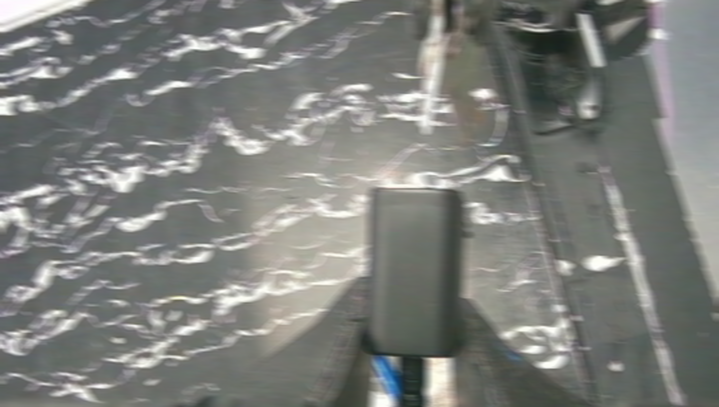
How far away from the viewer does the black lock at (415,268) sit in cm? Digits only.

10.2

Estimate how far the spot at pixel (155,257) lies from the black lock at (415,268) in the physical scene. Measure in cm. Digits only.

56.8

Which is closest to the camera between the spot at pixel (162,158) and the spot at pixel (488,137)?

spot at pixel (488,137)

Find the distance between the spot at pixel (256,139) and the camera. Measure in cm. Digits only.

61.9

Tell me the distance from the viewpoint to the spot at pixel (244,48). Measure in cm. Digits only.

65.0

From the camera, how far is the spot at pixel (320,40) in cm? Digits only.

62.4

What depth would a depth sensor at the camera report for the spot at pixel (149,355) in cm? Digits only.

59.9

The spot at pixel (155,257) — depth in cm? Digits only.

62.3

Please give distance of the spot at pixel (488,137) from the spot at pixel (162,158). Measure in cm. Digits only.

35.2

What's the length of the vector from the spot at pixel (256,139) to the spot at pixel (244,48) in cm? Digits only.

10.8

